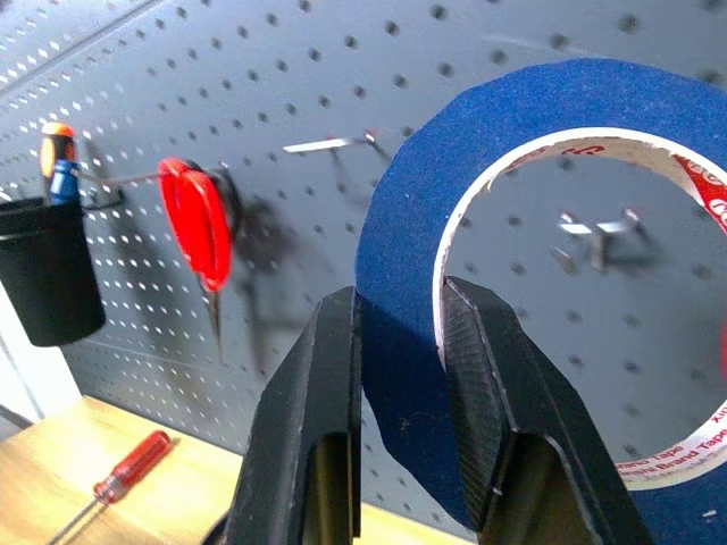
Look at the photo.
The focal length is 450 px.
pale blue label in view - NO
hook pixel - (598, 226)
